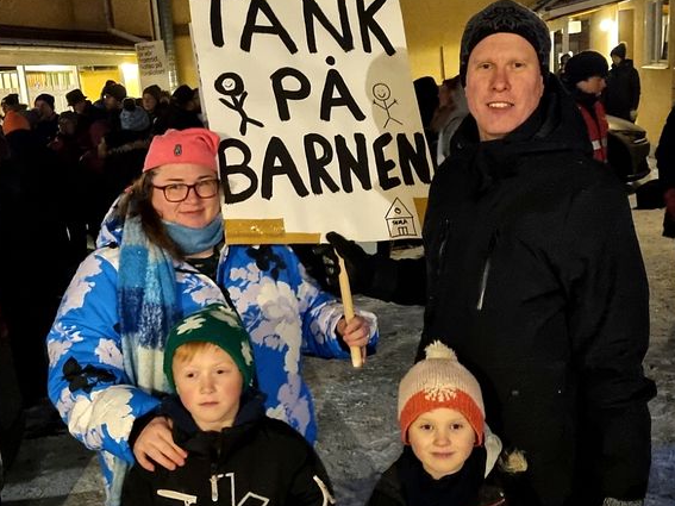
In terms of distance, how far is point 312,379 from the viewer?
544 centimetres

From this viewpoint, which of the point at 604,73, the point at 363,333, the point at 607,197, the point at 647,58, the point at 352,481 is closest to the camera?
the point at 607,197

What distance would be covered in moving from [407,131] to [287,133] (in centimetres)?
37

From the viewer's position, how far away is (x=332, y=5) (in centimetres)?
232

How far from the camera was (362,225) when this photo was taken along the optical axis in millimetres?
2297

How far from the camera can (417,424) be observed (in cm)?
188

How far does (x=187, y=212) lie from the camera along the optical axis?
2065mm

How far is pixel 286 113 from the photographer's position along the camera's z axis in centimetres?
224

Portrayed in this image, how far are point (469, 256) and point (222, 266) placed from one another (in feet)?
2.11

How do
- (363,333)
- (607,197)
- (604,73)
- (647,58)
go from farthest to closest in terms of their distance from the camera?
(647,58)
(604,73)
(363,333)
(607,197)

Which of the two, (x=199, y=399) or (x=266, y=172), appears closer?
(x=199, y=399)

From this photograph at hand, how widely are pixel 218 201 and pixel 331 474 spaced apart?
2273 mm

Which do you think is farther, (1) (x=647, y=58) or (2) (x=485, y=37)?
(1) (x=647, y=58)

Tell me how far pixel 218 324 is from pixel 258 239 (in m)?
0.32

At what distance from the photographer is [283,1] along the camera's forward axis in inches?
89.9

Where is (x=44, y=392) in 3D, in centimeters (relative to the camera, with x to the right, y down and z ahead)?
(-203, 97, 571)

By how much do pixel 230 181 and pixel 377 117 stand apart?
486 millimetres

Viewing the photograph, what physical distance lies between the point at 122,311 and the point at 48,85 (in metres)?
20.0

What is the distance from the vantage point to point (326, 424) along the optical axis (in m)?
4.70

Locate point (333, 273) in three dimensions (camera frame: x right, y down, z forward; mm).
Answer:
(-10, 54, 2216)

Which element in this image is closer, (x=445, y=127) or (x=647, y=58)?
(x=445, y=127)

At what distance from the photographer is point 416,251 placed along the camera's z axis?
8.47 meters

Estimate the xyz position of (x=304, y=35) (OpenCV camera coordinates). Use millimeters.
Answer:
(-92, -597, 2299)
